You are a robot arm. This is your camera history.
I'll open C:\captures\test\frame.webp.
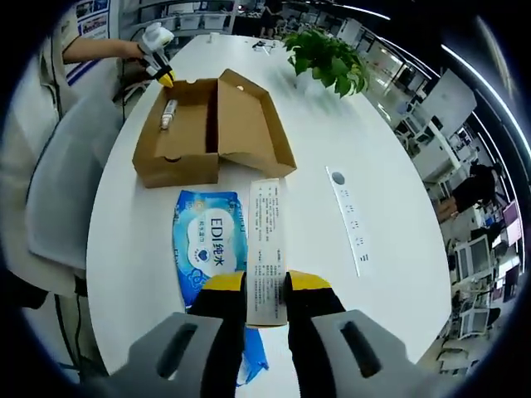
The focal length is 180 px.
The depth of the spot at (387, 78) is 3487 millimetres.
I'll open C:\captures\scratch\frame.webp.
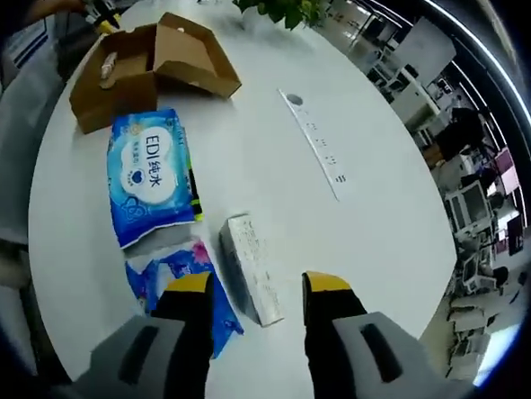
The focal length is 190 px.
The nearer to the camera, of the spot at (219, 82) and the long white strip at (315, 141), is the spot at (219, 82).
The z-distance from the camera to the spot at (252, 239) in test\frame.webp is 124 millimetres.
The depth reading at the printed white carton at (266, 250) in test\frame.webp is 119 millimetres.
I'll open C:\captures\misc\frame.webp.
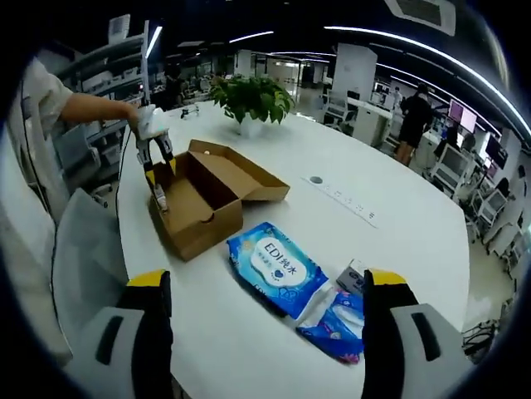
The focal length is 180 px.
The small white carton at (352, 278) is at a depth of 258 millimetres.
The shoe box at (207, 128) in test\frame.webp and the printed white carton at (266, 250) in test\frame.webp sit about 380 millimetres from each other.
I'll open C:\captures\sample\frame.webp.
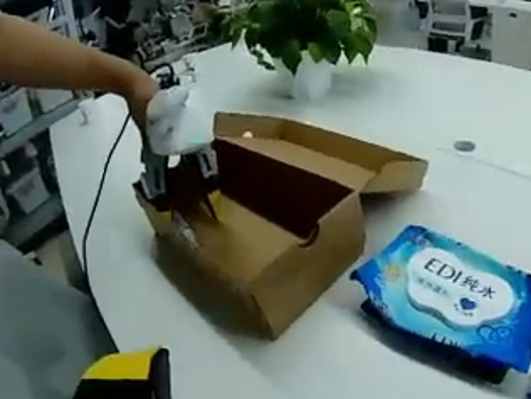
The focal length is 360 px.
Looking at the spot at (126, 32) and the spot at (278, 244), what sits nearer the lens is the spot at (278, 244).
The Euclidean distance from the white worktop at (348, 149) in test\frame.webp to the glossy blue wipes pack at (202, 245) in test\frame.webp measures 499 millimetres.
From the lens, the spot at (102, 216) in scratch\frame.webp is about 187 millimetres away.
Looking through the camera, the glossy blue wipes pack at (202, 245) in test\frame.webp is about 241 millimetres away.
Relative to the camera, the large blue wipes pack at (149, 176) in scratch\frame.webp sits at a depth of 196 millimetres.
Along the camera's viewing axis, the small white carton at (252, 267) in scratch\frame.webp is 174 millimetres out.
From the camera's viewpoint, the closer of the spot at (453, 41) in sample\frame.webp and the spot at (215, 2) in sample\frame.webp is the spot at (453, 41) in sample\frame.webp.
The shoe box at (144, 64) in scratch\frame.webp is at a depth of 302 millimetres.
